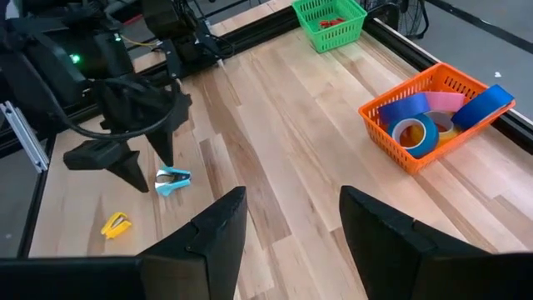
Input: How far off is the orange basket from whoever took this picture (metres)? A rough figure will do.
Output: 0.40 metres
Input: Does the tape at (495, 98) measure wider than 0.01 metres across?
Output: yes
Input: What distance separates the tape at (495, 98) from the camera (metres)? A rough figure will do.
Output: 0.31 metres
